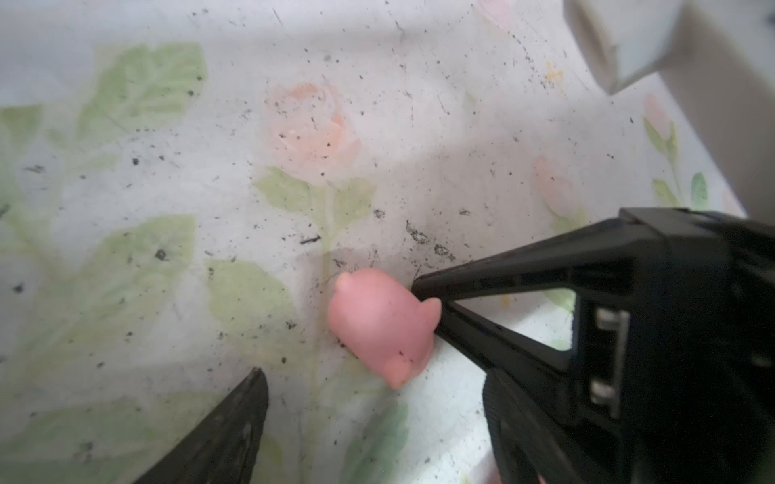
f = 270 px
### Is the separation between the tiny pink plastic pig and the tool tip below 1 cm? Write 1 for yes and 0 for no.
0

